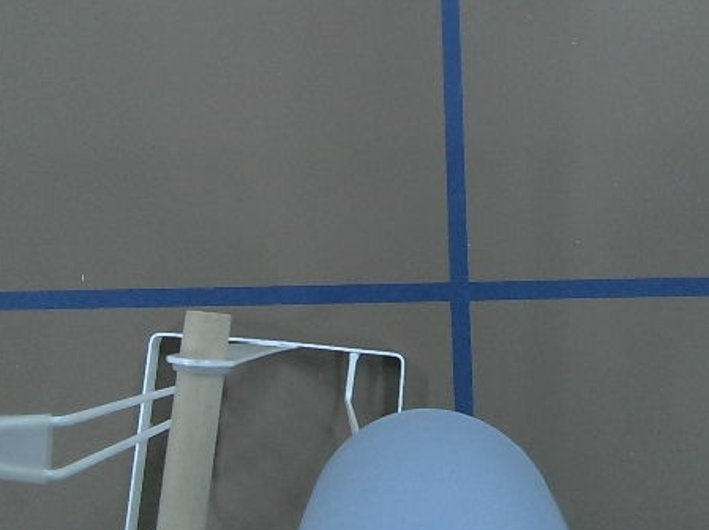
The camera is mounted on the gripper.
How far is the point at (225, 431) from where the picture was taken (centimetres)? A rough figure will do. 39 cm
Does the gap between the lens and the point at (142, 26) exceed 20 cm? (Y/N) Y
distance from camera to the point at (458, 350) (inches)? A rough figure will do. 15 in
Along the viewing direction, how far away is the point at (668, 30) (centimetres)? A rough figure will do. 39 cm
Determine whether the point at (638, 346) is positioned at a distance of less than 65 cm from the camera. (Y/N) Y
